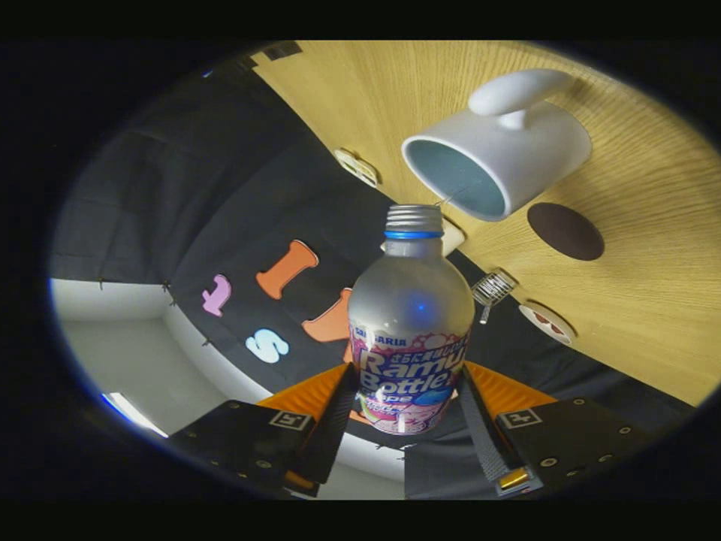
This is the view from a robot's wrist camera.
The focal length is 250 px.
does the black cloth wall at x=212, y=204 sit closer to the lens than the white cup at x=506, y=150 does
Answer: Nope
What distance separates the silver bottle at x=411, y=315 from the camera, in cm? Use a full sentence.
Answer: Seen from the camera, the silver bottle at x=411, y=315 lies at a depth of 9.8 centimeters.
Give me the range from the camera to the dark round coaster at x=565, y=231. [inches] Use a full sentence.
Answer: From the lens, the dark round coaster at x=565, y=231 is about 7.7 inches away.
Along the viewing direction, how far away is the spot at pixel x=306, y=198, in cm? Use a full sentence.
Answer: From the lens, the spot at pixel x=306, y=198 is about 93.2 centimeters away.
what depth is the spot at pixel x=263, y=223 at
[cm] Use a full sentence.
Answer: Looking through the camera, the spot at pixel x=263, y=223 is about 97.1 centimeters away.
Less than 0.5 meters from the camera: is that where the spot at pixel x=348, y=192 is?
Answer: Nope
